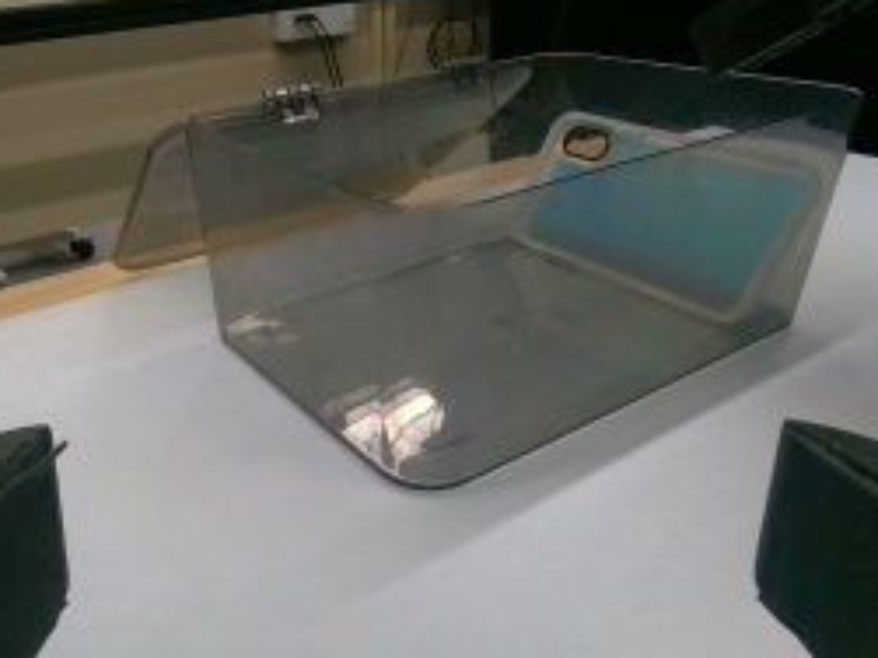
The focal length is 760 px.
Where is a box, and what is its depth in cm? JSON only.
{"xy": [512, 232], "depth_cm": 21.4}
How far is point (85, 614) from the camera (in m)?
0.219
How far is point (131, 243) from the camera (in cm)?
42.3
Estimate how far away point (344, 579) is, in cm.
22.5
